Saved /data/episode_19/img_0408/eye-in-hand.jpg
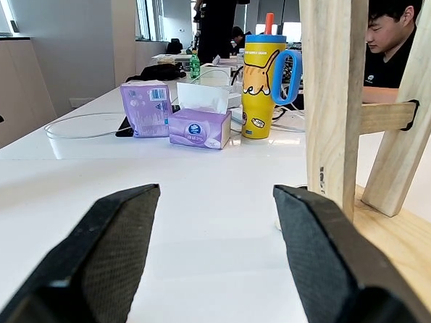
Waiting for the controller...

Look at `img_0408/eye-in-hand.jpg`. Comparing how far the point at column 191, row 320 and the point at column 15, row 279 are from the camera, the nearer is the point at column 191, row 320.
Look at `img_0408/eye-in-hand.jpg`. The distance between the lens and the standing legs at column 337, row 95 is 162 millimeters.
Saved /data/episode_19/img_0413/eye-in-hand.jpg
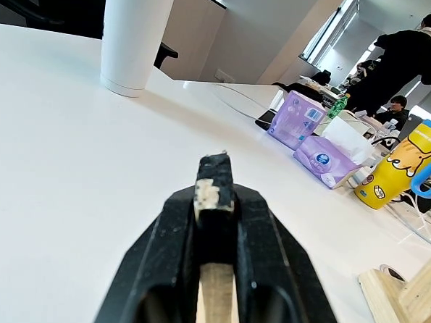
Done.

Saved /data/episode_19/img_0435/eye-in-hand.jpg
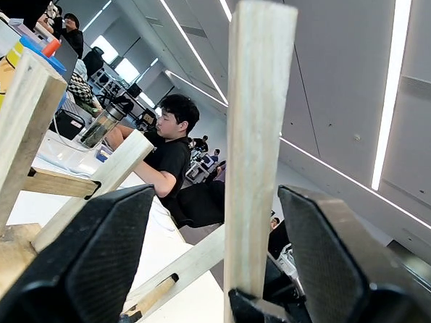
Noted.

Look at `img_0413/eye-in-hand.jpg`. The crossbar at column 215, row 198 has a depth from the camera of 67 millimeters.
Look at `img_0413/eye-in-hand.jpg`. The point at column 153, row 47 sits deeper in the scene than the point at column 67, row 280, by 220 millimeters.
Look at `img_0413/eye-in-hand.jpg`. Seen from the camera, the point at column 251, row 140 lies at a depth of 505 millimeters.
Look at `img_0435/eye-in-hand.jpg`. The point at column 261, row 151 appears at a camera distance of 89 millimeters.
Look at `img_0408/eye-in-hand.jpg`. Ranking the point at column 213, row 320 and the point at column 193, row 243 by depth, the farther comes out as the point at column 193, row 243.
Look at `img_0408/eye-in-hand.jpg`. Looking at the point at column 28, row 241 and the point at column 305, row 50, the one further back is the point at column 28, row 241.
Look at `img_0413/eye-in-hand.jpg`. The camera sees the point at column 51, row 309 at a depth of 129 millimeters.
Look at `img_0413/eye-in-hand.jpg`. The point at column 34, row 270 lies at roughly 141 millimeters from the camera.
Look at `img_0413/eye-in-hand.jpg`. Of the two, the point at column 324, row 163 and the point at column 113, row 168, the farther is the point at column 324, row 163.
